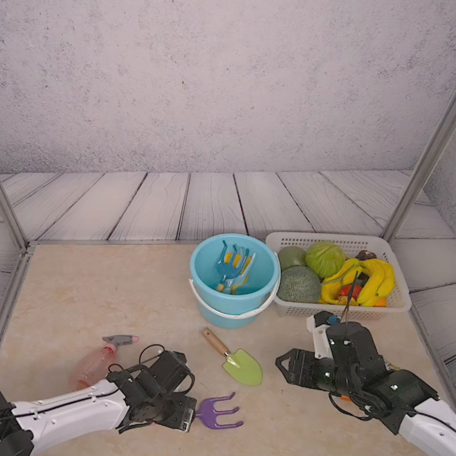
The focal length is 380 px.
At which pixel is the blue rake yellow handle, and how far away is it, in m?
(235, 260), 1.013 m
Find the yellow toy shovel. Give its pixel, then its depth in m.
(246, 270), 1.004 m
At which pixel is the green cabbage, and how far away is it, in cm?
(324, 259), 99.9 cm
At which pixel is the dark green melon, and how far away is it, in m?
(297, 284), 0.973 m
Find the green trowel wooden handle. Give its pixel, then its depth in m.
(241, 368), 0.948 m
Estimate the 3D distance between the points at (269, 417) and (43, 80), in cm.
93.5
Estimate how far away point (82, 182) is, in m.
1.109
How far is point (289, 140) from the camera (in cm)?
100.7
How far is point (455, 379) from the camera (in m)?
0.962
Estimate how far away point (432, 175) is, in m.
1.045
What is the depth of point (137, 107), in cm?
94.2
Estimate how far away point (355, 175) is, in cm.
108.9
